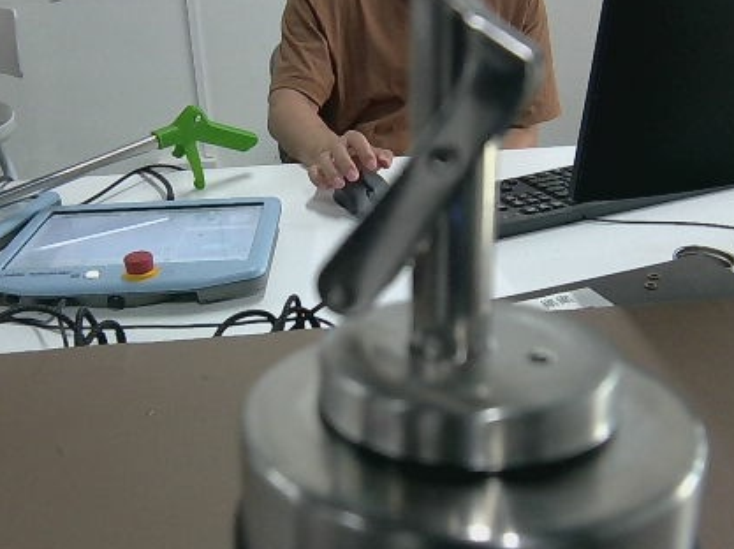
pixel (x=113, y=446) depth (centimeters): 46
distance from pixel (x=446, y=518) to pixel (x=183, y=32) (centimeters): 235
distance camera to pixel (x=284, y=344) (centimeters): 55
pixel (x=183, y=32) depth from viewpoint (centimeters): 232
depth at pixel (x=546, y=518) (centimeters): 15
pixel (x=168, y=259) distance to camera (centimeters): 87
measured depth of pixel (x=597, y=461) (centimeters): 17
